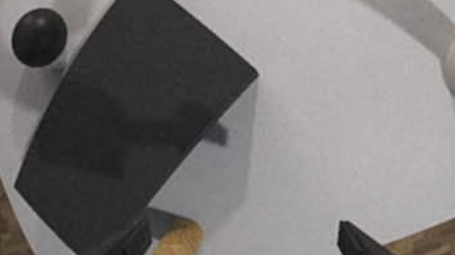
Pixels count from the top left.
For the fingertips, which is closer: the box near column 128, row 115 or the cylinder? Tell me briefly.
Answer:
The closer one is the cylinder.
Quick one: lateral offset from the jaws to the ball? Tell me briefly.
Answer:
Roughly 20.4 cm left for the ball.
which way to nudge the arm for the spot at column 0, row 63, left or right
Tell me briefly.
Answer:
Should be left.
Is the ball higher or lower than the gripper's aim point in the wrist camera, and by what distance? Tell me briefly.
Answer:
The ball is 14.8 cm up.
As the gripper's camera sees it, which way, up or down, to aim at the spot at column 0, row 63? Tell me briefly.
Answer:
Up.
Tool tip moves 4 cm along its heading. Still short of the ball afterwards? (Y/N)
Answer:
Y.
